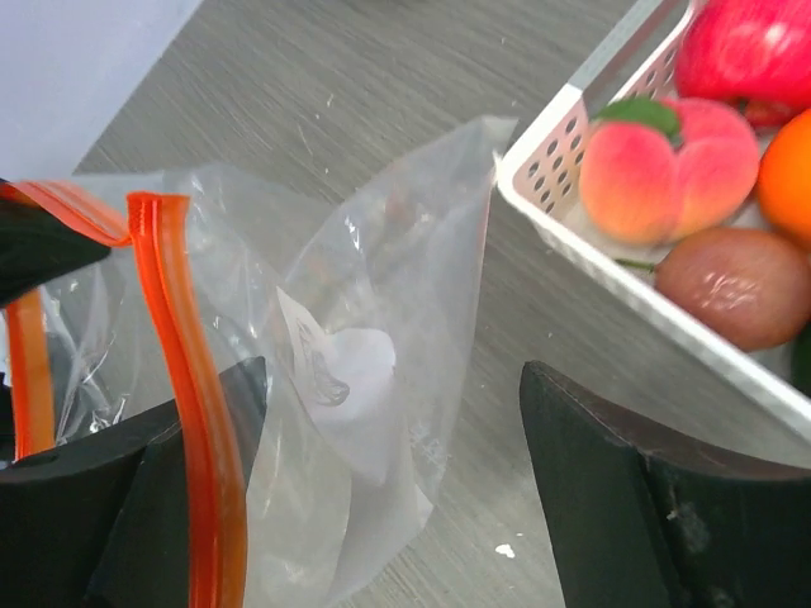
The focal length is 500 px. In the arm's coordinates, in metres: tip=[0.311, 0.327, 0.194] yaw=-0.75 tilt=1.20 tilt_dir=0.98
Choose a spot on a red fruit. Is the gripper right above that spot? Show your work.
Red fruit: pixel (744, 53)
Going straight down, the gripper lands at: (506, 417)
Gap right in the picture ≈ 0.139 m
Gap up in the picture ≈ 0.156 m
Picture right, in the arm's axes = (cos(yaw), sin(yaw)) = (cos(-0.75), sin(-0.75)) = (0.732, -0.682)
Picture up, in the arm's axes = (-sin(yaw), cos(yaw)) = (0.682, 0.732)
Move = gap right × picture right + gap up × picture up = 0.139 × (0.732, -0.682) + 0.156 × (0.682, 0.732) = (0.208, 0.019) m
Target = tip + move = (0.311, 0.327) + (0.208, 0.019) = (0.519, 0.346) m
Distance to move = √(0.208² + 0.019²) = 0.209 m
Lined up (within 0.02 m)? 0.209 ≥ 0.02, so no
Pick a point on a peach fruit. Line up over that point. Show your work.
Peach fruit: pixel (654, 189)
Going straight down, the gripper lands at: (506, 417)
Gap right in the picture ≈ 0.093 m
Gap up in the picture ≈ 0.097 m
Picture right, in the arm's axes = (cos(yaw), sin(yaw)) = (cos(-0.75), sin(-0.75)) = (0.732, -0.682)
Picture up, in the arm's axes = (-sin(yaw), cos(yaw)) = (0.682, 0.732)
Move = gap right × picture right + gap up × picture up = 0.093 × (0.732, -0.682) + 0.097 × (0.682, 0.732) = (0.134, 0.008) m
Target = tip + move = (0.311, 0.327) + (0.134, 0.008) = (0.445, 0.335) m
Distance to move = √(0.134² + 0.008²) = 0.134 m
Lined up already (within 0.02 m)? 0.134 ≥ 0.02, so no
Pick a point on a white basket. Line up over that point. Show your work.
White basket: pixel (539, 171)
Going straight down, the gripper lands at: (506, 417)
Gap right in the picture ≈ 0.040 m
Gap up in the picture ≈ 0.121 m
Picture right, in the arm's axes = (cos(yaw), sin(yaw)) = (cos(-0.75), sin(-0.75)) = (0.732, -0.682)
Picture up, in the arm's axes = (-sin(yaw), cos(yaw)) = (0.682, 0.732)
Move = gap right × picture right + gap up × picture up = 0.040 × (0.732, -0.682) + 0.121 × (0.682, 0.732) = (0.112, 0.061) m
Target = tip + move = (0.311, 0.327) + (0.112, 0.061) = (0.423, 0.388) m
Distance to move = √(0.112² + 0.061²) = 0.128 m
Lined up already (within 0.02 m)? 0.128 ≥ 0.02, so no
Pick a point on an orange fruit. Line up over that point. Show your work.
Orange fruit: pixel (783, 177)
Going straight down, the gripper lands at: (506, 417)
Gap right in the picture ≈ 0.147 m
Gap up in the picture ≈ 0.096 m
Picture right, in the arm's axes = (cos(yaw), sin(yaw)) = (cos(-0.75), sin(-0.75)) = (0.732, -0.682)
Picture up, in the arm's axes = (-sin(yaw), cos(yaw)) = (0.682, 0.732)
Move = gap right × picture right + gap up × picture up = 0.147 × (0.732, -0.682) + 0.096 × (0.682, 0.732) = (0.173, -0.030) m
Target = tip + move = (0.311, 0.327) + (0.173, -0.030) = (0.484, 0.297) m
Distance to move = √(0.173² + (-0.030)²) = 0.176 m
Lined up already (within 0.02 m)? 0.176 ≥ 0.02, so no
